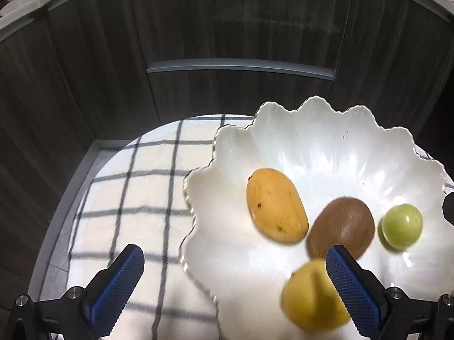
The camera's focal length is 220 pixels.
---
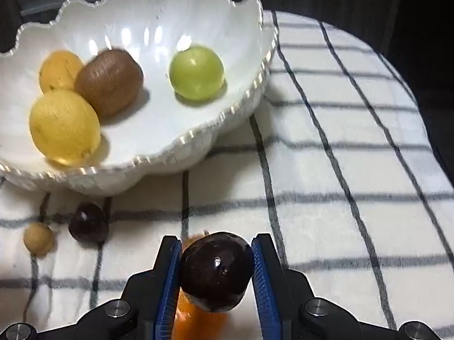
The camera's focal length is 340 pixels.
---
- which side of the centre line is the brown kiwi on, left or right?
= left
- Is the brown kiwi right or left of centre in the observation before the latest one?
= right
